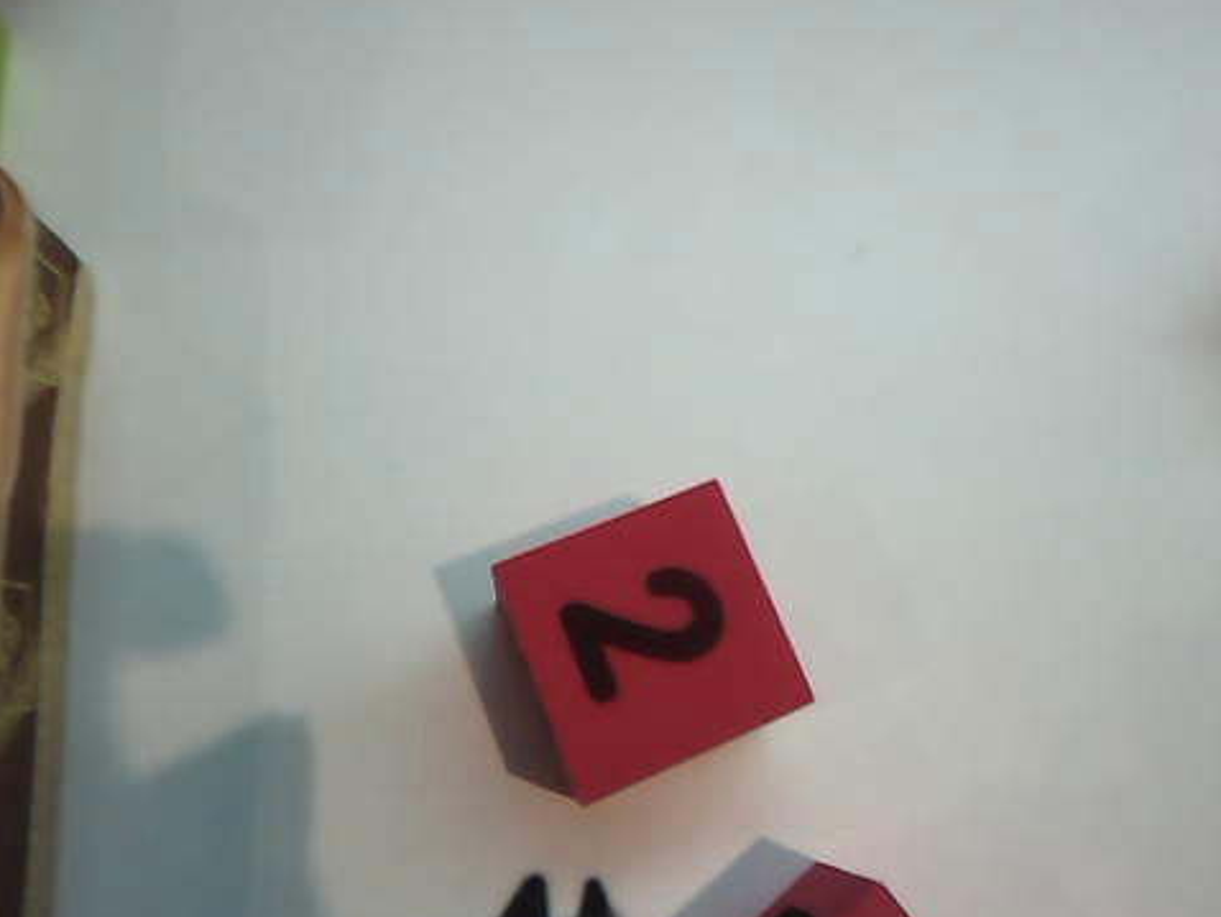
The distance between the lens and the red block near [655, 647] is twenty-three centimetres.
In reality, the red block near [655, 647] is five centimetres wide.
